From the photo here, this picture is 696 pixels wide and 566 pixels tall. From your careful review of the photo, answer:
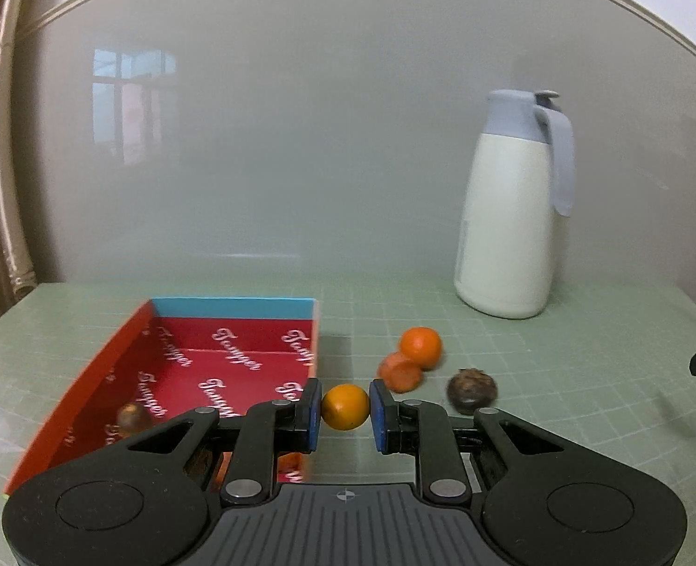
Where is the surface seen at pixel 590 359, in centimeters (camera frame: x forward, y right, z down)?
(30.6, 26.6, 7.9)

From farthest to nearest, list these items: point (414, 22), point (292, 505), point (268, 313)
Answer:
point (414, 22) → point (268, 313) → point (292, 505)

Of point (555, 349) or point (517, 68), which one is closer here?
point (555, 349)

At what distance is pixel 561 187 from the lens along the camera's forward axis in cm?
27.7

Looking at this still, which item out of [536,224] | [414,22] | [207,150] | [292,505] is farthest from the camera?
[207,150]

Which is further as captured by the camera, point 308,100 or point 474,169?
point 308,100

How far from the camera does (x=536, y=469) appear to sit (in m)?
0.059

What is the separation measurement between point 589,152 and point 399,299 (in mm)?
386

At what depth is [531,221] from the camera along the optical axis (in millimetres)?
334

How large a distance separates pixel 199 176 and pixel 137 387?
1.046ft

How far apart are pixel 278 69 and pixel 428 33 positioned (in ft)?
0.683

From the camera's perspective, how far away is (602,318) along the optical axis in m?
0.383

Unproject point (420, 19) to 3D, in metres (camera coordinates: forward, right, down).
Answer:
(0.365, 0.097, -0.359)

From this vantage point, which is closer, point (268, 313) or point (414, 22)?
point (268, 313)

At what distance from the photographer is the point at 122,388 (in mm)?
234

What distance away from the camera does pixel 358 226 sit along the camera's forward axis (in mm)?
483

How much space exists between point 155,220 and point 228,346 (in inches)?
11.62

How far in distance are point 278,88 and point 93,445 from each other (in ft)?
1.475

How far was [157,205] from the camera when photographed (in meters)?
0.471

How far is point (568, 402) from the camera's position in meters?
0.252

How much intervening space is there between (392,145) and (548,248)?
238mm

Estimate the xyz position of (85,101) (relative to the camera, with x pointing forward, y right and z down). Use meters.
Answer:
(0.396, -0.432, -0.310)

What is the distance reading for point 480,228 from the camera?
1.212 feet
